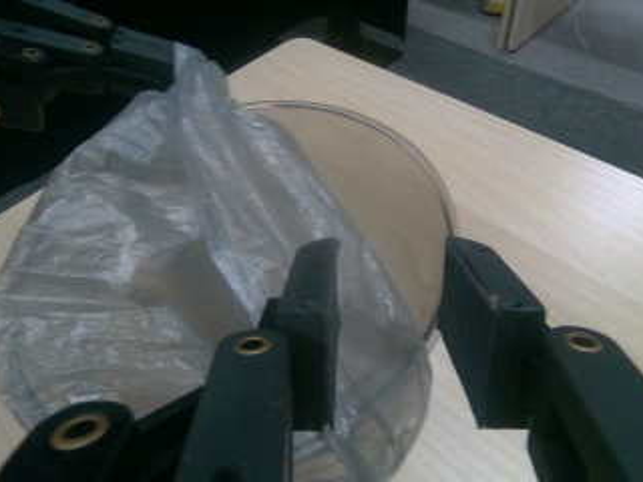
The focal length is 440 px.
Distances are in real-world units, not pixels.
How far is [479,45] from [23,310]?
1818 mm

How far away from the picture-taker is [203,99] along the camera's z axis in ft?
0.589

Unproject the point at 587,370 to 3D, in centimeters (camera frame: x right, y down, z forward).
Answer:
(3.7, 1.8, 5.8)

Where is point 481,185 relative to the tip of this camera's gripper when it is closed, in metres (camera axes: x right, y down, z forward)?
(0.124, -0.055, 0.262)

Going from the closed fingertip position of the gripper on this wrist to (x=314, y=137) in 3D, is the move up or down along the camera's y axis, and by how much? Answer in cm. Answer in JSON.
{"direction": "up", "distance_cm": 5.8}

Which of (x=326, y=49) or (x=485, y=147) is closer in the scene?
(x=485, y=147)

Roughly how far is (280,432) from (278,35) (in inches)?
64.67

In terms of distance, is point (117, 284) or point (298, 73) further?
point (298, 73)

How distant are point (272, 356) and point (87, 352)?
0.361ft

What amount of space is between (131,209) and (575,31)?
196.8cm

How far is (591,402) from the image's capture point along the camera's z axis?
52mm

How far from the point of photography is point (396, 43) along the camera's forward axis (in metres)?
1.685

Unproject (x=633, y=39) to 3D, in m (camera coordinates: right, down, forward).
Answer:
(1.174, -0.760, 1.552)

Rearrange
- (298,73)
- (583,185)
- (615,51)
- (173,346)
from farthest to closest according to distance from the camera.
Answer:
(615,51)
(298,73)
(583,185)
(173,346)

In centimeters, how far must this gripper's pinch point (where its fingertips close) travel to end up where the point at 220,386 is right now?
6.1

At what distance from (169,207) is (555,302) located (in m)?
0.263

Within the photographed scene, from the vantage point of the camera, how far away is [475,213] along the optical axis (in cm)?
35.6

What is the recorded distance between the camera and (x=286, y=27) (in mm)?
1517

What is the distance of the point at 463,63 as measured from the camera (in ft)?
5.173

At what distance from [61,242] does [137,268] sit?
1.18 inches

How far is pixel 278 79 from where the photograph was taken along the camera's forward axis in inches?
20.23

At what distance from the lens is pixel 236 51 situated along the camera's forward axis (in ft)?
4.731

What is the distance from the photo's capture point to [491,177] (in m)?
0.377

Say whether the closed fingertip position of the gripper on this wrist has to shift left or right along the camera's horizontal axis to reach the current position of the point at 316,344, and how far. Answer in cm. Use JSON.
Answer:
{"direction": "left", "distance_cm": 1.7}

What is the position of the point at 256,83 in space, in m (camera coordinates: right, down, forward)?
(-0.075, -0.184, 0.514)

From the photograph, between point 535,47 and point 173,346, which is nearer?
point 173,346

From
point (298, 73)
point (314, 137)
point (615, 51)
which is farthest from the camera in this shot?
point (615, 51)
